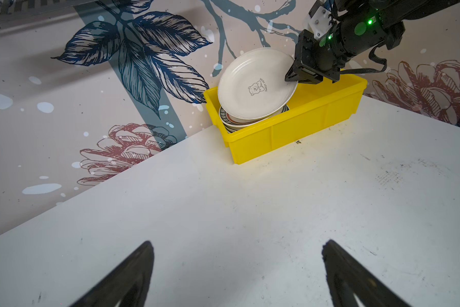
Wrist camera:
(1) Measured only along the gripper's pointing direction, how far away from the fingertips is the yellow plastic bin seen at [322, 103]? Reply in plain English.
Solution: 12.8 inches along the approach axis.
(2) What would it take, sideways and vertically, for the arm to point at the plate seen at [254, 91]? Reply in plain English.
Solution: You'd go 2.0 inches to the right and 0.6 inches up.
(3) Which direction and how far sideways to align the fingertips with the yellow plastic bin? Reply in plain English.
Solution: 7.7 inches to the right, approximately.
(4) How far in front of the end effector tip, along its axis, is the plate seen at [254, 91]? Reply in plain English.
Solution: Something like 15.6 inches.
